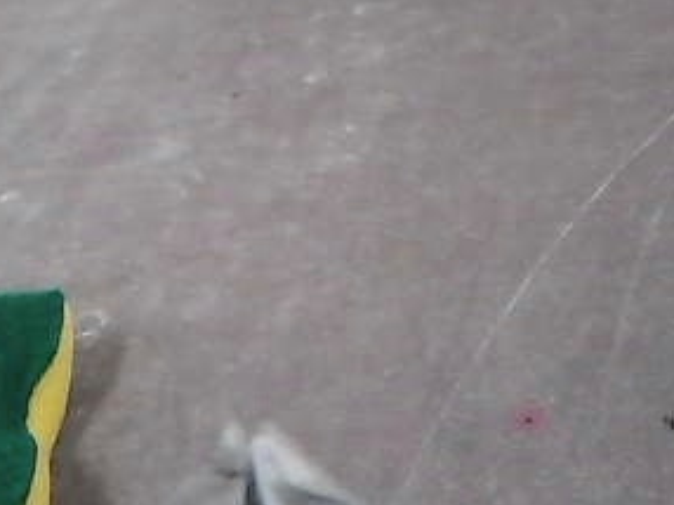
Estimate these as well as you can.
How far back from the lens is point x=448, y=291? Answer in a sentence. The distance between the lens and point x=448, y=291 is 36.0cm.
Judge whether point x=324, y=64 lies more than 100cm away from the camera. No
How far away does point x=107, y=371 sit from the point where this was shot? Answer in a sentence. The z-distance from the camera to point x=107, y=371 is 35.2cm.
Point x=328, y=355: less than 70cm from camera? Yes
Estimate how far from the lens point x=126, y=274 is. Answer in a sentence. In this image, the depth of point x=126, y=274 is roughly 40.1cm.
